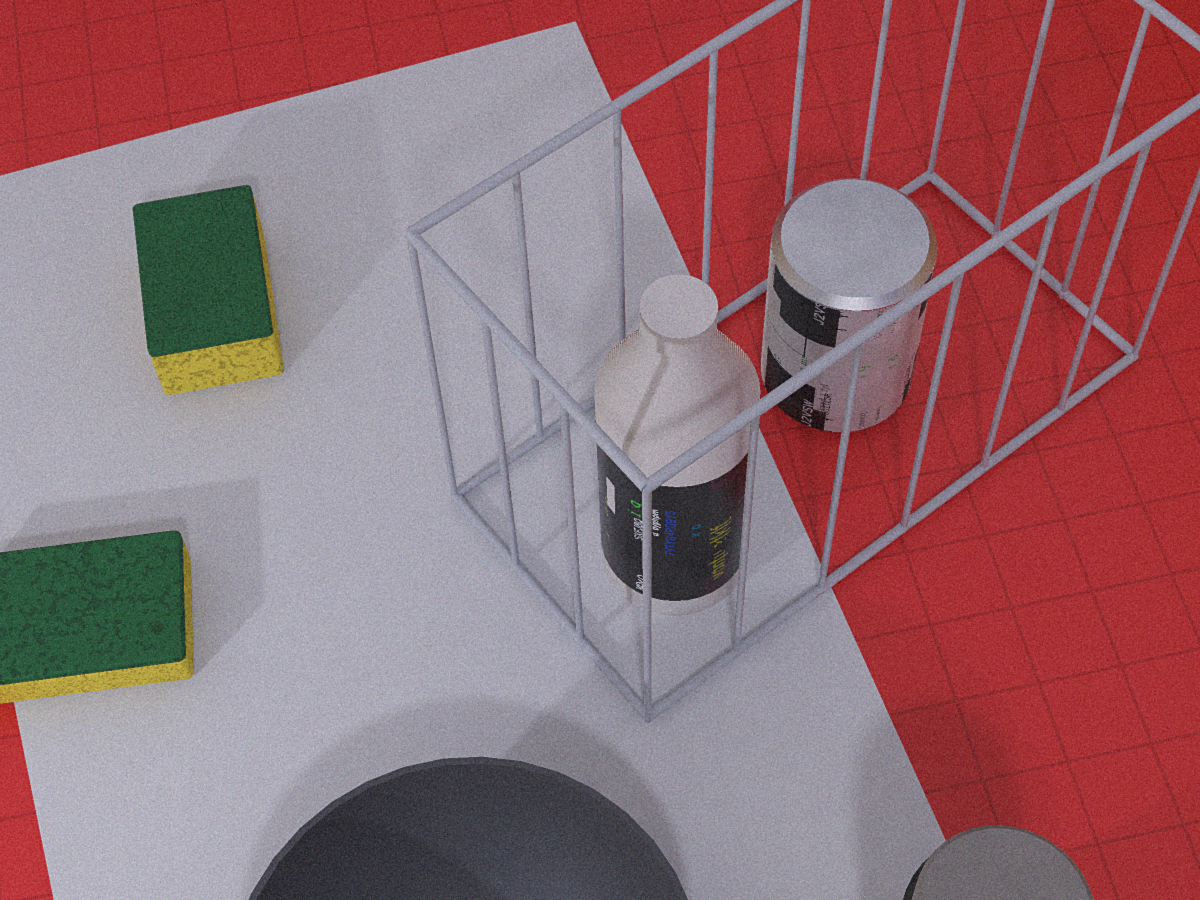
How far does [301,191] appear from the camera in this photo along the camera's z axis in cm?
104.8

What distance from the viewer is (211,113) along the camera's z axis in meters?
1.078

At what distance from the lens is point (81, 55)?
110.2cm

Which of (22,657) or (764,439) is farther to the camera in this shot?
(764,439)

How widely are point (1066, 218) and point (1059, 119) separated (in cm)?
6.7

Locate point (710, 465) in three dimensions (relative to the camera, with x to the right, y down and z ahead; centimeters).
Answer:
(4.5, 0.6, 80.3)

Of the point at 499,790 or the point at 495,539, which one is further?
the point at 495,539

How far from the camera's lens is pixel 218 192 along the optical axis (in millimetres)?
997

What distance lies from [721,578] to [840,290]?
140 millimetres

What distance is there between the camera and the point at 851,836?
2.810 feet

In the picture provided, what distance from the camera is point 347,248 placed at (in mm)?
1027

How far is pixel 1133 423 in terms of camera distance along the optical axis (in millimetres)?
962

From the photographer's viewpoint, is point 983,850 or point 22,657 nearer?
point 983,850

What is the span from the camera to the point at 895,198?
0.897 m

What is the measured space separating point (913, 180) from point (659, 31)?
0.565 feet

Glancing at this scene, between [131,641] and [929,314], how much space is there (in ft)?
1.377

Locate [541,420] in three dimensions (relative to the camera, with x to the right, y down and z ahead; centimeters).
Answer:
(-2.8, -1.4, 94.6)
